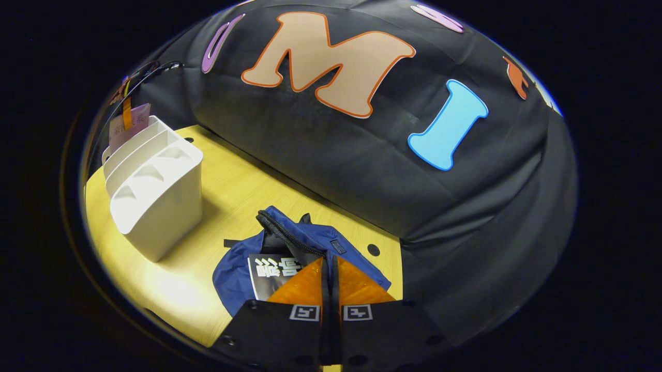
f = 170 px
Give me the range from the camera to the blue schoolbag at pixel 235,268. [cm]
About 24.5 centimeters.

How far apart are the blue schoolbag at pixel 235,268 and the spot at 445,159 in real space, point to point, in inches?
About 21.2 inches.

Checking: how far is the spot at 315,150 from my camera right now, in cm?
About 43.2 centimeters.

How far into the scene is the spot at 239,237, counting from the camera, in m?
About 0.332 meters.

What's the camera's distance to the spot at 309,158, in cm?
About 45.6 centimeters.

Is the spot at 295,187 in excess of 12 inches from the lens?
Yes.

